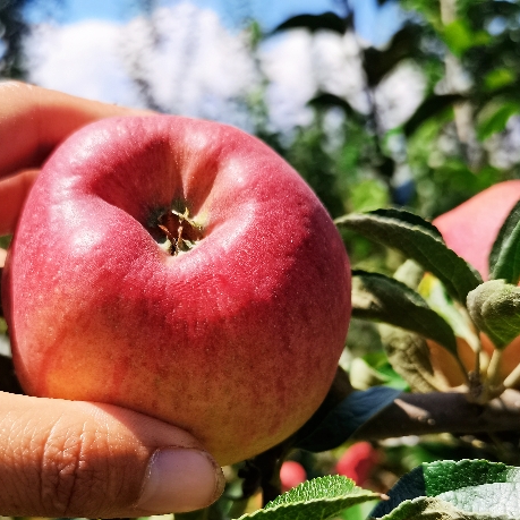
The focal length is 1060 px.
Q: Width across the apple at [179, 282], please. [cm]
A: It's about 8.0 centimeters across.
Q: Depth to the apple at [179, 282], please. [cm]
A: Somewhere near 23.1 centimeters.
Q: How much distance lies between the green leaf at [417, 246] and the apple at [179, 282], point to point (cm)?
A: I get 6.4 centimeters.
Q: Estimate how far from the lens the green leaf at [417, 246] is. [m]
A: Looks like 0.259 meters.
